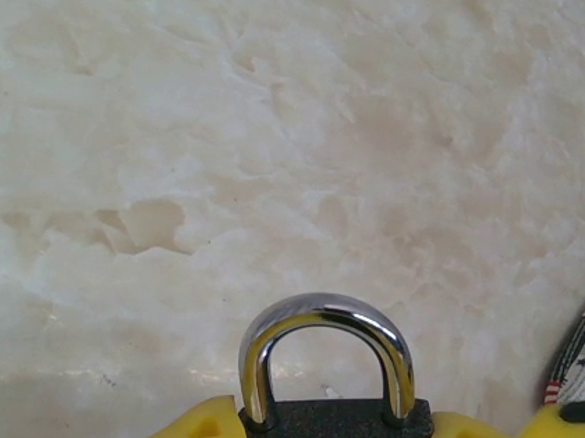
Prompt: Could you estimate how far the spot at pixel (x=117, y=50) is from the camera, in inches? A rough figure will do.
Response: 11

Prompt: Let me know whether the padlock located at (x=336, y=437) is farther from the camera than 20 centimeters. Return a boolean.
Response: false

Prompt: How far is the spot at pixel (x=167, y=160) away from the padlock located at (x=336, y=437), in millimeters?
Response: 210

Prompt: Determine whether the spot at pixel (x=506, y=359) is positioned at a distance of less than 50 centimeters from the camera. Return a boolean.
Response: true

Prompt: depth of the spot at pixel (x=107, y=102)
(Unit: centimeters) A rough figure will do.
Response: 26

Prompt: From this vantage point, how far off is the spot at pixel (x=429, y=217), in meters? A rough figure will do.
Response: 0.35

